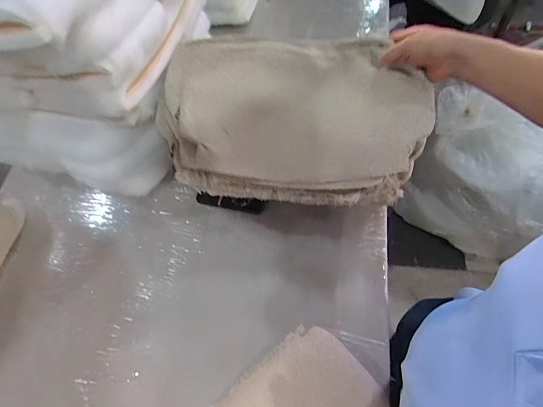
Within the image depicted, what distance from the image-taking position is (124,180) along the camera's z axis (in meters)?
0.697

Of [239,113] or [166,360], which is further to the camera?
[166,360]

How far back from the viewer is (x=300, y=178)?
22.31 inches

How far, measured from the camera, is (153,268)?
70.7 centimetres

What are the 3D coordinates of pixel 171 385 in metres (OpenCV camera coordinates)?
(-0.196, 0.358, 0.611)

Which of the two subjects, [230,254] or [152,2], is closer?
[152,2]

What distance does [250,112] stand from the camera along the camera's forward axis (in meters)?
0.578

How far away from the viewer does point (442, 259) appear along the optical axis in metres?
1.342

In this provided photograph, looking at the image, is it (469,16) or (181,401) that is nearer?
(181,401)

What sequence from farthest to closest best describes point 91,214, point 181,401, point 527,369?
point 91,214 → point 181,401 → point 527,369

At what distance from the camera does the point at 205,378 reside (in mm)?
614

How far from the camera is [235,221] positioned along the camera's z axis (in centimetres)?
72.5

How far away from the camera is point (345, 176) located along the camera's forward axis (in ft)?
1.781

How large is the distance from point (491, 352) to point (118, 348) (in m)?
0.654

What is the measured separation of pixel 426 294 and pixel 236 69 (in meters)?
1.202

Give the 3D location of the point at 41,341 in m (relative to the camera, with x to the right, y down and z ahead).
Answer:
(-0.481, 0.290, 0.652)

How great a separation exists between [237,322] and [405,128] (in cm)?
49.0

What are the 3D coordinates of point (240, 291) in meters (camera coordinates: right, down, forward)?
(-0.067, 0.188, 0.668)

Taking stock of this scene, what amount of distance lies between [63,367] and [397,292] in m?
1.184

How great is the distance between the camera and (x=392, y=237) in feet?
4.490

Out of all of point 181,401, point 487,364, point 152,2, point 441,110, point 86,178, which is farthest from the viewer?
point 441,110

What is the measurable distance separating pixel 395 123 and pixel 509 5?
1.368 m

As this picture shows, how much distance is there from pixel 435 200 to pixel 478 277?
39.5cm
